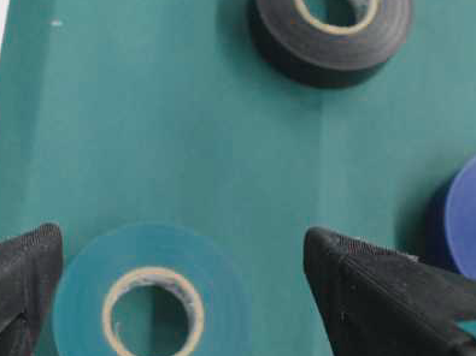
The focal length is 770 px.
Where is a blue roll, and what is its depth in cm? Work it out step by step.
Pixel: (139, 255)
Edge pixels: (52, 321), (247, 321)
Size in the image = 247 - 52 = 195 px
Physical size ~ 7.1 cm
Depth = focal length * physical size / size in the image = 770 * 7.1 / 195 = 28.0 cm
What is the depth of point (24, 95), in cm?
31.6
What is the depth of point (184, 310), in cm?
29.7
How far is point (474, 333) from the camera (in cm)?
9.7
